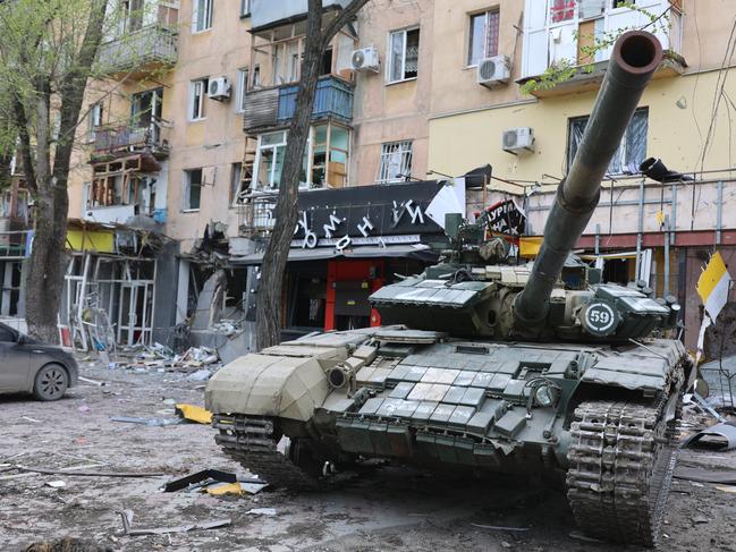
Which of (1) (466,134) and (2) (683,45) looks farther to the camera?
(1) (466,134)

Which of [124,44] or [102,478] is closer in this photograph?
[102,478]

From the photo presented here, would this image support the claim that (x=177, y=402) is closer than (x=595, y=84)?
Yes

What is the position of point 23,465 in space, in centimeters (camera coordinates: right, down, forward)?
(-332, 182, 777)

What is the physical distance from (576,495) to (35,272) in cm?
1349

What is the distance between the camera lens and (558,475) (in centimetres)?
568

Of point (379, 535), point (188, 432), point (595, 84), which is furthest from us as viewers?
point (595, 84)

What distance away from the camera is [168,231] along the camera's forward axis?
24.1 metres

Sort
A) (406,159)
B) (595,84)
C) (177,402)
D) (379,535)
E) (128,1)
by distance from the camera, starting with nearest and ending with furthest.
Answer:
(379,535) < (177,402) < (595,84) < (406,159) < (128,1)

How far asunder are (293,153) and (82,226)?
43.4 feet

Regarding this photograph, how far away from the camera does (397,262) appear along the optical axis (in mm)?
17688

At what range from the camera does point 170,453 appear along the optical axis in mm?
8578

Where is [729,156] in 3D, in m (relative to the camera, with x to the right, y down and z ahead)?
(6.38, -2.10, 14.25)

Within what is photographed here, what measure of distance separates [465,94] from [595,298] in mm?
12198

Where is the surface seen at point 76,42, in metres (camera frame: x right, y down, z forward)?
(-5.78, -4.63, 16.02)

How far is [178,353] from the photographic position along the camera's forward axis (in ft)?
72.6

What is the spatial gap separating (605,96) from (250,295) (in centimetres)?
1758

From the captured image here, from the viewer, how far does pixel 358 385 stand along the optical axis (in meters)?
6.35

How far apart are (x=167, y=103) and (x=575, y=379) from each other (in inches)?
846

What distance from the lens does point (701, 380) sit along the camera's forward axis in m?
13.5

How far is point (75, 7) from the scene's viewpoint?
15.6m

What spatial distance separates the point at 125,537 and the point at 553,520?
316 cm

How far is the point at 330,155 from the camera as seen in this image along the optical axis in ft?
65.7
